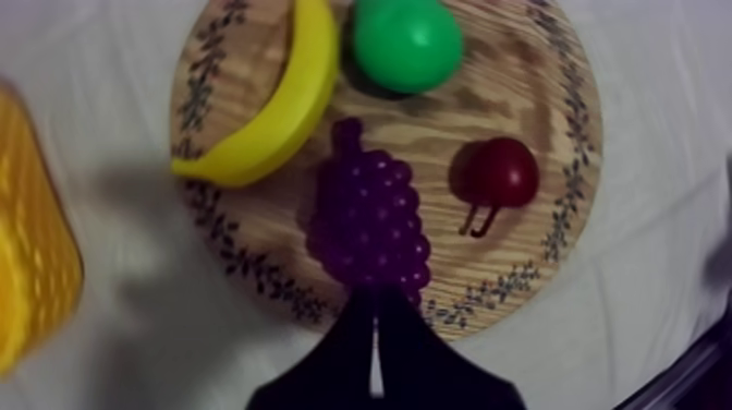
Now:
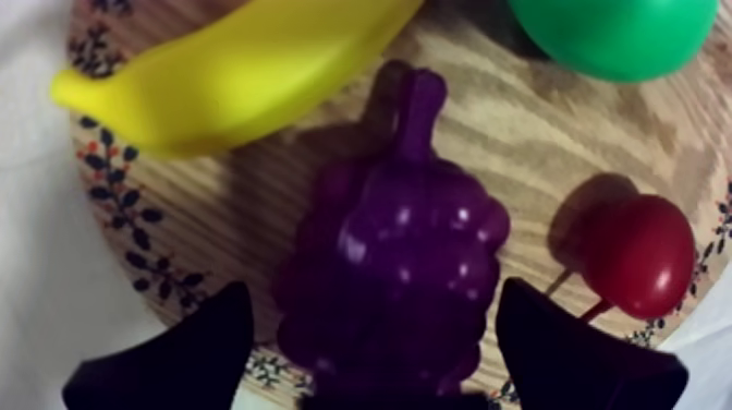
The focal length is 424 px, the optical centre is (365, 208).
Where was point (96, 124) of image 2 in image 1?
[194, 185]
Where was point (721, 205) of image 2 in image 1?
[568, 133]
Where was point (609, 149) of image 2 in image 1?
[466, 129]
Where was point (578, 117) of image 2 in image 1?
[438, 118]
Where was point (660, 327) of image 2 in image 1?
[568, 227]
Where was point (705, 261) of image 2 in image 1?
[577, 172]
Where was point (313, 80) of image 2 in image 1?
[298, 129]
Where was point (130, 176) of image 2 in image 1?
[218, 207]
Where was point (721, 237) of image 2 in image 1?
[582, 153]
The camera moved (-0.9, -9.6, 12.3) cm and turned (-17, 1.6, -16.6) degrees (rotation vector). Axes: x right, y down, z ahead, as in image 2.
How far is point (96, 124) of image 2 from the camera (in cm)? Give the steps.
Same point in image 1: (194, 185)
Lens distortion: too large to triangulate
Depth ~ 12.1 cm
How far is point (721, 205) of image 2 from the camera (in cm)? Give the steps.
Same point in image 1: (568, 133)
Lens distortion: too large to triangulate
Depth ~ 16.0 cm
